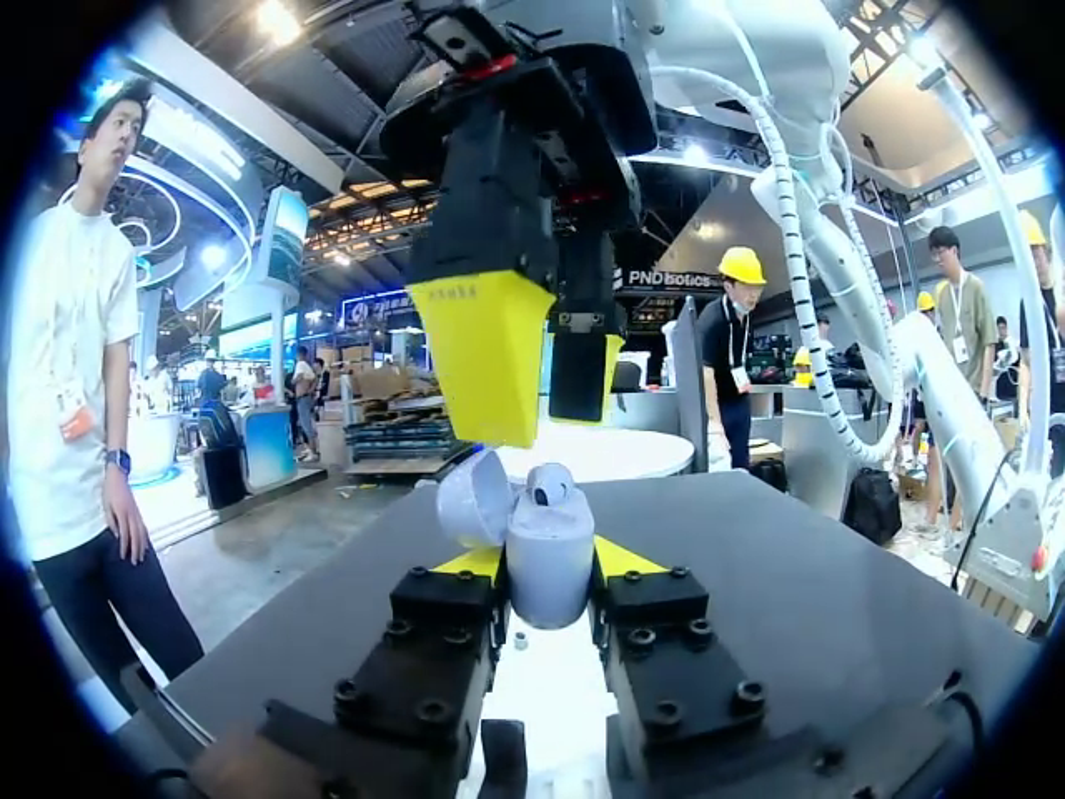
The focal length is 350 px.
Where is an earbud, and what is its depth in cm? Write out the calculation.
Position in the image: (549, 483)
Opposite edges: (526, 484), (573, 484)
Size in the image = 573 - 526 = 47 px
True size: about 1.4 cm
Distance from the camera = focal length * true size / size in the image = 350 * 1.4 / 47 = 10.4 cm
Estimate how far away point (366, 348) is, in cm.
505.1
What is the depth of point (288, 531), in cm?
171.7
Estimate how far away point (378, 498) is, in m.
2.52
